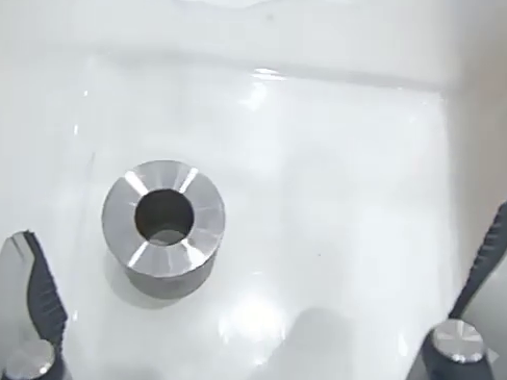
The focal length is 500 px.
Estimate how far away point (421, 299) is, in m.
0.21
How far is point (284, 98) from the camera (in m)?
0.23
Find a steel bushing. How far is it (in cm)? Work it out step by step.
Location: (163, 226)
Endpoints: (102, 229), (223, 229)
Span in pixels = 223 - 102 = 121 px
True span ≈ 3.7 cm
Depth = focal length * true span / span in pixels = 500 * 3.7 / 121 = 15.3 cm
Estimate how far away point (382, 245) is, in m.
0.21
